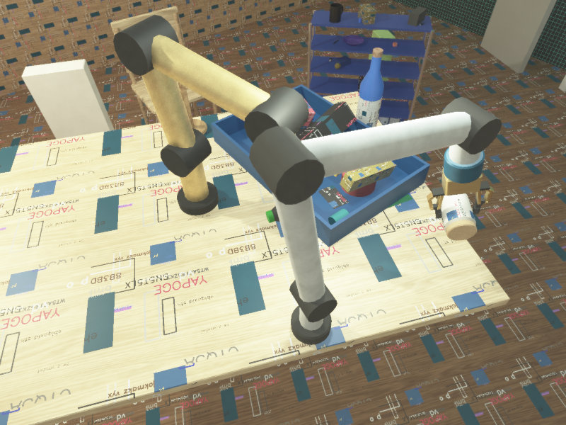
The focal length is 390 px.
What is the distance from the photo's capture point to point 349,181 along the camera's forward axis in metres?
1.04

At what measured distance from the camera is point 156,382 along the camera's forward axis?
0.81 metres

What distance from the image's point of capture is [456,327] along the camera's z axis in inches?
73.36

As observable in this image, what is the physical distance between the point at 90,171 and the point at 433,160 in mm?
2209

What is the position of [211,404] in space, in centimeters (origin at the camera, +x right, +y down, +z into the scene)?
(-30.7, 82.2, 165.1)

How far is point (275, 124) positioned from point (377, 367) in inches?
55.72

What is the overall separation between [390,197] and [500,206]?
1646mm

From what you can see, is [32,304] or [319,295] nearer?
[319,295]

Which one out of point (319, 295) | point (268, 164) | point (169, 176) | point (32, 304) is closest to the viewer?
point (268, 164)

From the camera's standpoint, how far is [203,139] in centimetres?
101.8

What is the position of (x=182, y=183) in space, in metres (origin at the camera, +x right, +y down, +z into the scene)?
(-0.283, -0.082, 1.082)

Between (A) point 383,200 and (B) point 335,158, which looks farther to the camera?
(A) point 383,200

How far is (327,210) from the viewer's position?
1.13 m

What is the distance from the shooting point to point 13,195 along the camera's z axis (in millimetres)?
1203

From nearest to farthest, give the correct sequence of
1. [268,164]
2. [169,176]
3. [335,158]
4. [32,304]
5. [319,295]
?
[268,164]
[335,158]
[319,295]
[32,304]
[169,176]

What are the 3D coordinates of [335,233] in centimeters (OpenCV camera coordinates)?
(13.7, 5.5, 101.7)

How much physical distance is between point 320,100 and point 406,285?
29.97 inches

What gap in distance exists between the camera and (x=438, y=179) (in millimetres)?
2558

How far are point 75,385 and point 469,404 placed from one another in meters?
1.54

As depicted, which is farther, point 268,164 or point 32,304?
point 32,304

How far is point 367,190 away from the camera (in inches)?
45.34

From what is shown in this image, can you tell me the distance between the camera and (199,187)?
1087 mm

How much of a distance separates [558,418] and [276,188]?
6.005 feet
